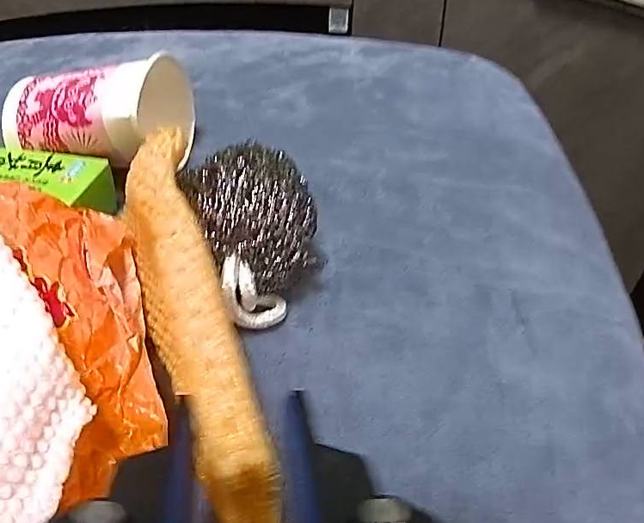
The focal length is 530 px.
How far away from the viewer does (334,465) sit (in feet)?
0.310

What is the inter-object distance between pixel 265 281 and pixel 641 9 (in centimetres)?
70.8

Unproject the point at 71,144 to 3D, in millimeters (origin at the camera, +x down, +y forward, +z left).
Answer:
(-54, 219, 112)

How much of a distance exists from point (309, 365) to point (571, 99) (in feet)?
2.255

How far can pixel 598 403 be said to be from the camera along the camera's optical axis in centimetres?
18.6

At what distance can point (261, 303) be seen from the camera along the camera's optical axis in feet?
0.648

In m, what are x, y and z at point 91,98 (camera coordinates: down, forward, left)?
(-0.072, 0.208, 0.098)

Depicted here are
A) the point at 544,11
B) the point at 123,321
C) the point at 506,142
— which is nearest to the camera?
the point at 123,321

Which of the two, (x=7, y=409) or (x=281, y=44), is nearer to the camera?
(x=7, y=409)

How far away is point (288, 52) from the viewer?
37.9cm

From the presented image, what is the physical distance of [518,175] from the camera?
0.286m

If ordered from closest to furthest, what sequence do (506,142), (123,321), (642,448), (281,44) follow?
(123,321), (642,448), (506,142), (281,44)

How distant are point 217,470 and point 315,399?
81 millimetres

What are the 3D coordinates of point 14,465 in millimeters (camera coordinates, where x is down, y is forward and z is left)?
(44, 94, 65)

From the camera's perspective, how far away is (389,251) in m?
0.233

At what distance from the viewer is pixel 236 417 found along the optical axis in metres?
0.105

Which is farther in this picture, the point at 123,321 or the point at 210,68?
the point at 210,68

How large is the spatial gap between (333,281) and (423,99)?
181 mm

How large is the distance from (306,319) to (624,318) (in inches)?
5.84

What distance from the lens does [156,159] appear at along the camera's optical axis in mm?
163

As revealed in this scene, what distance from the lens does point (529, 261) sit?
237 mm

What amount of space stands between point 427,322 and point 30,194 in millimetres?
157

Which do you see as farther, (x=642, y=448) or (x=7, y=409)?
(x=642, y=448)
